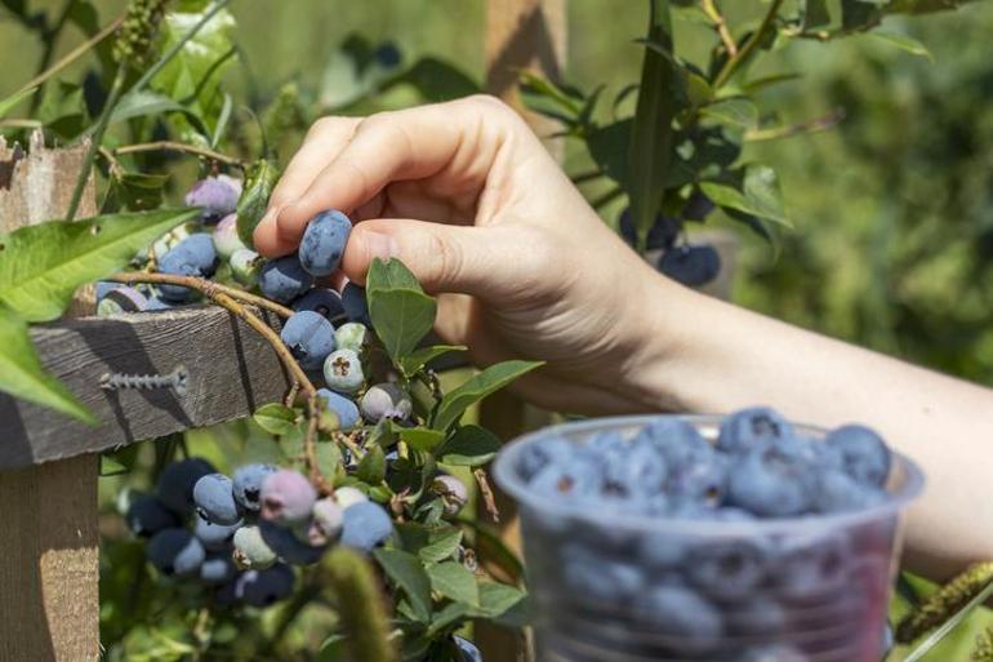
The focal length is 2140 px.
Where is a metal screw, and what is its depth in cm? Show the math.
Location: (147, 381)
Edges: (101, 382), (188, 377)
Size in the image = sqrt((188 - 101)^2 + (382 - 377)^2) = 87 px
Physical size ≈ 2.5 cm
Depth = focal length * physical size / size in the image = 2140 * 2.5 / 87 = 61.5 cm
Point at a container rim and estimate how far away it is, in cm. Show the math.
Location: (690, 527)
Edges: (493, 469), (918, 496)
Size in the image = sqrt((918 - 493)^2 + (496 - 469)^2) = 426 px
Physical size ≈ 9.3 cm
Depth = focal length * physical size / size in the image = 2140 * 9.3 / 426 = 46.7 cm
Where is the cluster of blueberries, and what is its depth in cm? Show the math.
Location: (249, 528)
Edges: (128, 525), (391, 528)
Size in the image = sqrt((391 - 128)^2 + (528 - 525)^2) = 263 px
Physical size ≈ 7.5 cm
Depth = focal length * physical size / size in the image = 2140 * 7.5 / 263 = 61.0 cm
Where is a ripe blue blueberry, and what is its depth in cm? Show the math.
Location: (752, 430)
Edges: (717, 439), (787, 421)
Size in the image = sqrt((787 - 717)^2 + (439 - 421)^2) = 72 px
Physical size ≈ 1.7 cm
Depth = focal length * physical size / size in the image = 2140 * 1.7 / 72 = 50.5 cm
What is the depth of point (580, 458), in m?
0.481
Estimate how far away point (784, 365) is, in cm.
81.2
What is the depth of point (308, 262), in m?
0.621
